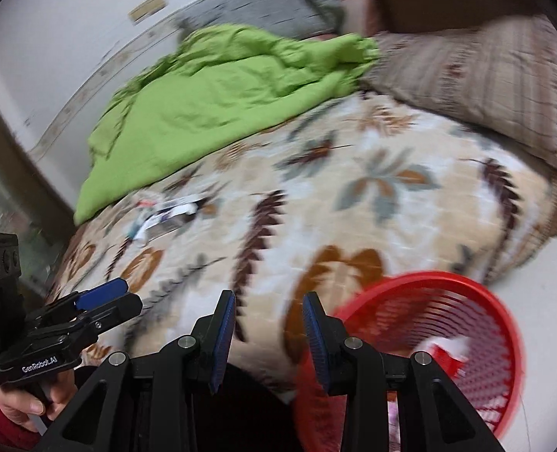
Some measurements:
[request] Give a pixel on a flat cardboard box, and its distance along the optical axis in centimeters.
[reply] flat cardboard box not visible
